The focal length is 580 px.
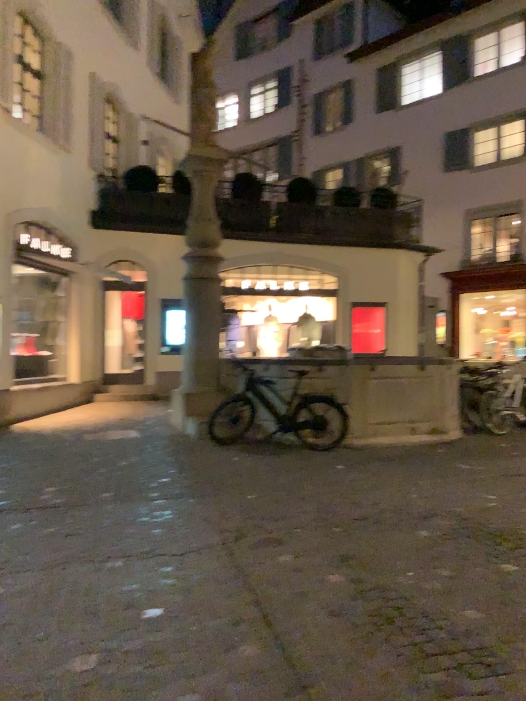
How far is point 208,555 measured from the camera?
3.58m

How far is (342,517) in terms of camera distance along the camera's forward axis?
443 centimetres

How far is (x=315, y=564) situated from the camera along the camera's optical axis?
11.3 ft

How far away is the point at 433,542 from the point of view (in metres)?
3.84

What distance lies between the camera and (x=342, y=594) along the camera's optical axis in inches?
119

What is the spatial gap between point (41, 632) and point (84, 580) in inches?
22.9

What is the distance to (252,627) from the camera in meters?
2.66

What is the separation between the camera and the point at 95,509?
4598mm

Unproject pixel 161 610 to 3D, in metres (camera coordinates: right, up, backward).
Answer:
(-0.49, -1.30, -2.82)

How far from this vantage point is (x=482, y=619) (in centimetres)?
277

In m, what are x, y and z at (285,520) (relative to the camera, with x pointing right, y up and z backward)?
(0.17, -1.33, -4.36)

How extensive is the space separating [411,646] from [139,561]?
1.68 m

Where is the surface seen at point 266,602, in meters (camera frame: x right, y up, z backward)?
(0.02, -1.30, -2.92)

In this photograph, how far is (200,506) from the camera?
15.4 ft
